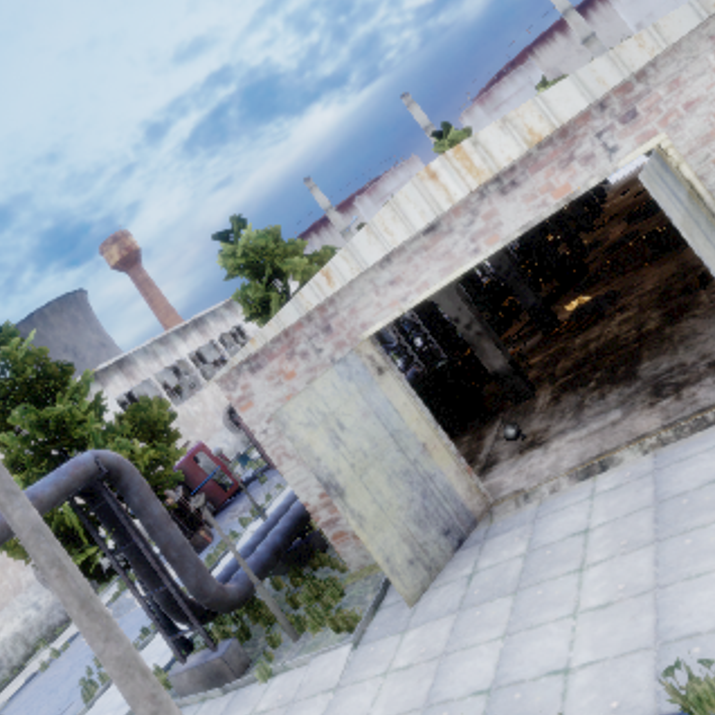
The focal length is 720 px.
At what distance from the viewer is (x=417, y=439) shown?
13.5 metres

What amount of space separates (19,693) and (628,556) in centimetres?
2402

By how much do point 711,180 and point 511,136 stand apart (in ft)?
9.13

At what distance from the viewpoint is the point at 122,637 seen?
8.92 metres

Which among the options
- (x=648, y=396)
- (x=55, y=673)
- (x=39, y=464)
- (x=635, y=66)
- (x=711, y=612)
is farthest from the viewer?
(x=55, y=673)

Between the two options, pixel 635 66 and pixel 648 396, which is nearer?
pixel 635 66

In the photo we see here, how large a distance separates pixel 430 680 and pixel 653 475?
4.53m

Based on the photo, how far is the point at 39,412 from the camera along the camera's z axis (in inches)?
602

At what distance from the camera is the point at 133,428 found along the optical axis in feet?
56.3

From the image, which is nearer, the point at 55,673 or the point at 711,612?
the point at 711,612

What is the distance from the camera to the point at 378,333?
53.5 meters

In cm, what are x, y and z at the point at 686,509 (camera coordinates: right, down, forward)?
(413, 195, 1033)

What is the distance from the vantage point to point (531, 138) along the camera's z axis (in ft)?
37.6

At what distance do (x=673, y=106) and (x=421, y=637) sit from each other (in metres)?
8.50

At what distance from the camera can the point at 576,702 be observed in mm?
8126

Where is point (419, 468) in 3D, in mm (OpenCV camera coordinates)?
(978, 1967, 13259)

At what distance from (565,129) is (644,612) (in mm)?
6847

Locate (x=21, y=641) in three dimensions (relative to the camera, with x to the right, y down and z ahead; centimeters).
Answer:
(-1482, 1254, 2987)

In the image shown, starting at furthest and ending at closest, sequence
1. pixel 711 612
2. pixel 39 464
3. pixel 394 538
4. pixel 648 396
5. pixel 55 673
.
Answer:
pixel 55 673, pixel 39 464, pixel 648 396, pixel 394 538, pixel 711 612

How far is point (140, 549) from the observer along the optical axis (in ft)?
49.1

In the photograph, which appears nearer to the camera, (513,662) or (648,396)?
(513,662)

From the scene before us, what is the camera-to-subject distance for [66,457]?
53.2 feet

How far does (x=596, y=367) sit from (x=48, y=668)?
2212cm
